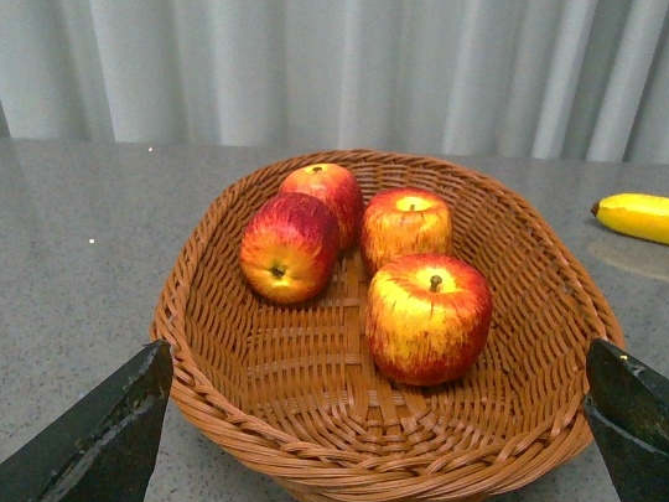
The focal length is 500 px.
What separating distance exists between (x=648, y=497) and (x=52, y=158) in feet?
2.279

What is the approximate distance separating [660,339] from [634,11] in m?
0.436

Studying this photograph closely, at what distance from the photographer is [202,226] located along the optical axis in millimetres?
330

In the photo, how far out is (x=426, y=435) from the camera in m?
0.256

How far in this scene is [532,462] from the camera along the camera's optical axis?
0.176m

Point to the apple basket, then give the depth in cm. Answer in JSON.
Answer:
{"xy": [377, 485], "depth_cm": 16.8}

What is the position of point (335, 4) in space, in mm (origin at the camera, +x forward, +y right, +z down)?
(590, 1, -297)

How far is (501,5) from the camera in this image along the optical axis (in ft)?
1.909

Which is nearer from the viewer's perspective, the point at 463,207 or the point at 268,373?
the point at 268,373

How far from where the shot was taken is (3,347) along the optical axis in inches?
12.45

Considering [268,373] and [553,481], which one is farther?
[268,373]

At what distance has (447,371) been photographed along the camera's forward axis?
260mm

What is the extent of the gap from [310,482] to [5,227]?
428mm

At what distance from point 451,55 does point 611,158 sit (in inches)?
10.32

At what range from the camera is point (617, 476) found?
0.294 feet

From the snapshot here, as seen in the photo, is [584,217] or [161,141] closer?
[584,217]

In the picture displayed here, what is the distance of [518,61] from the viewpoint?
0.632 metres

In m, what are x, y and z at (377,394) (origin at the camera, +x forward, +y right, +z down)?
(0.278, 0.024, 0.080)
